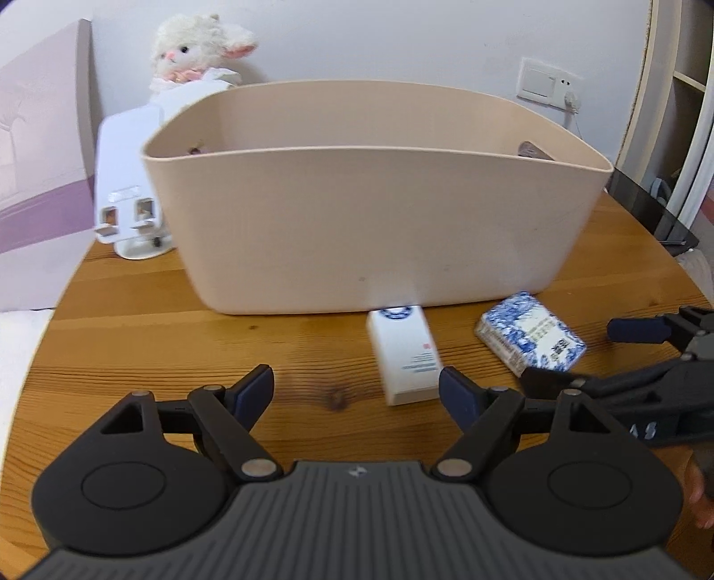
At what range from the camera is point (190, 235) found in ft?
0.509

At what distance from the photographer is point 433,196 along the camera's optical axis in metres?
0.148

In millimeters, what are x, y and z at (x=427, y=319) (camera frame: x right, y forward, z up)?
(47, 221, -19)

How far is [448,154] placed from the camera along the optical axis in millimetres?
130

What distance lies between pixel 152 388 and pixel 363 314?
14.7cm

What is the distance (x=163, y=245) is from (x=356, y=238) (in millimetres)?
209

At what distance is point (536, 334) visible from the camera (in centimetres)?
18.8

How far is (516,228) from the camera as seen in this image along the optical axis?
0.171m

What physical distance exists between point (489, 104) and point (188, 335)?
0.347 m

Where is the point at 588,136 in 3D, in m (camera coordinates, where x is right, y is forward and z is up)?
(0.555, 0.596, 0.373)

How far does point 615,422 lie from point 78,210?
68.6cm

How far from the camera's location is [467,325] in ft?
0.719

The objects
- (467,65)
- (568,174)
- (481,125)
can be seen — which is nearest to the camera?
(568,174)

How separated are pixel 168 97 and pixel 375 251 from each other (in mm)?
355

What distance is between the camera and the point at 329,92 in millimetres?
276

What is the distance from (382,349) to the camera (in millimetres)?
185

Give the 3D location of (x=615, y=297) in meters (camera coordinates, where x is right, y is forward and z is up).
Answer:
(0.243, 0.246, -0.006)

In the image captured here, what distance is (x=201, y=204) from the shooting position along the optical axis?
5.47 inches

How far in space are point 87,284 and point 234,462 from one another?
0.285m

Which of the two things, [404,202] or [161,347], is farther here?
[161,347]

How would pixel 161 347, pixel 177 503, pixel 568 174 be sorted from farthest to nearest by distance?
pixel 161 347 → pixel 568 174 → pixel 177 503

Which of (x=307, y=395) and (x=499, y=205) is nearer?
(x=499, y=205)
